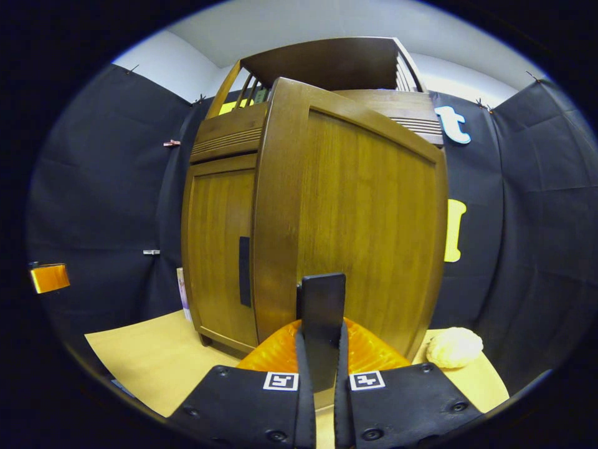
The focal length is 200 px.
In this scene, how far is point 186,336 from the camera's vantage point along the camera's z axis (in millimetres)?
519

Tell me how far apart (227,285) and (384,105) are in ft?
1.663

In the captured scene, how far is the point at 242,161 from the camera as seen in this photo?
14.67 inches

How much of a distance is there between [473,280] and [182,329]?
1.282 m

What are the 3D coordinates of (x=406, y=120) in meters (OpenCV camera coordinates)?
(0.175, -0.202, 0.259)

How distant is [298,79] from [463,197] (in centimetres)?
93.1

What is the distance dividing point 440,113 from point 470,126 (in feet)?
0.605

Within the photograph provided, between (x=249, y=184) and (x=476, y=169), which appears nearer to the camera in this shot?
(x=249, y=184)

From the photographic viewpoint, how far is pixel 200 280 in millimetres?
421

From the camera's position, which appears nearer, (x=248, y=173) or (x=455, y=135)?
(x=248, y=173)

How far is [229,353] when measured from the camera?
462 mm

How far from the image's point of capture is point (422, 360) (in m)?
0.380

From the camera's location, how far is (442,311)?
27.24 inches

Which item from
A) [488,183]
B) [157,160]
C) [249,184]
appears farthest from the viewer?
[157,160]

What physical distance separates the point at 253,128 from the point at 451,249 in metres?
0.900

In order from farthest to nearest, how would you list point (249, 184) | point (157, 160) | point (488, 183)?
point (157, 160), point (488, 183), point (249, 184)

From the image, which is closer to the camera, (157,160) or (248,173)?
(248,173)

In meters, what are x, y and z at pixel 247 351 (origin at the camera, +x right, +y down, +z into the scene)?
(-0.137, 0.348, 0.386)

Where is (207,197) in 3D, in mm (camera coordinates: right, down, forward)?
(-204, -66, 406)

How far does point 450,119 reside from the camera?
0.656 m

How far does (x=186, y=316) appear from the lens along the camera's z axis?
622 mm

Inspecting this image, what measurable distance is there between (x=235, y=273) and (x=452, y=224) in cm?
85.8

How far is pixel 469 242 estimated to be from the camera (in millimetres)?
652
